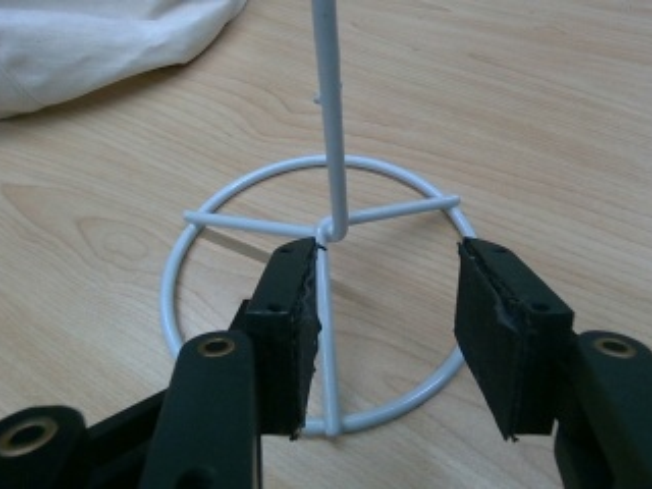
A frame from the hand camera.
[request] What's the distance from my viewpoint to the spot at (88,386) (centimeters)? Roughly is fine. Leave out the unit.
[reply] 17
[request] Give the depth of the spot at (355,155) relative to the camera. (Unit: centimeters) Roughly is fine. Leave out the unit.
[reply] 22
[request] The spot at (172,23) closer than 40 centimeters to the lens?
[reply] Yes.
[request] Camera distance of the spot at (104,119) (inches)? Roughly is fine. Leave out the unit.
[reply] 11
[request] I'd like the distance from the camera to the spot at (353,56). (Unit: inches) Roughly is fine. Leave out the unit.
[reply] 12
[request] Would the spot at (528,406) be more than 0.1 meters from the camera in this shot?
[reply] No.
